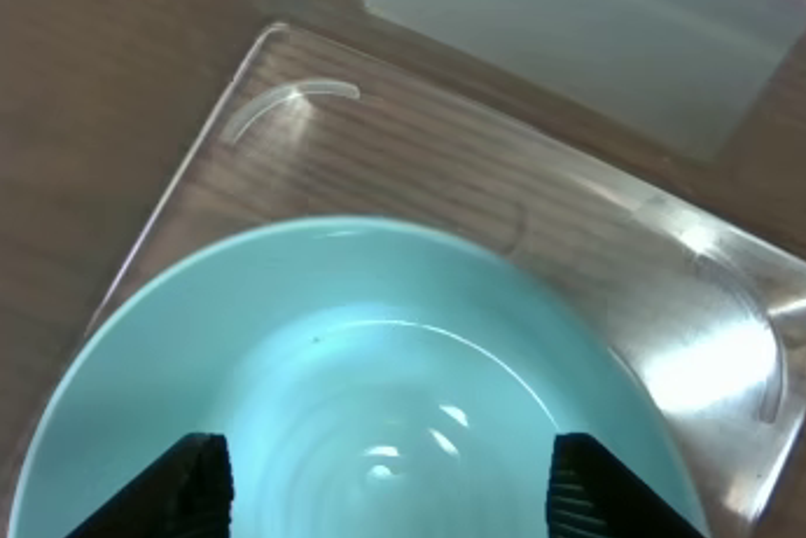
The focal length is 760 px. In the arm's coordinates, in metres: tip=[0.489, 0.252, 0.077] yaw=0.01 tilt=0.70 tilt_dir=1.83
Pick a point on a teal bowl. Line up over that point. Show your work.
Teal bowl: at (344, 340)
Where the gripper would land: (440, 444)
Gap right in the image ≈ -0.020 m
Gap up in the image ≈ 0.021 m
Image right, in the arm's axes = (cos(yaw), sin(yaw)) = (cos(0.01), sin(0.01)) = (1.000, 0.010)
Image up, in the arm's axes = (-sin(yaw), cos(yaw)) = (-0.010, 1.000)
Move = gap right × image right + gap up × image up = -0.020 × (1.000, 0.010) + 0.021 × (-0.010, 1.000) = (-0.020, 0.021) m
New position = tip + move = (0.489, 0.252) + (-0.020, 0.021) = (0.469, 0.273) m
Length of the move = √((-0.020)² + 0.021²) = 0.029 m
Lined up already (within 0.02 m)? 0.029 ≥ 0.02, so no
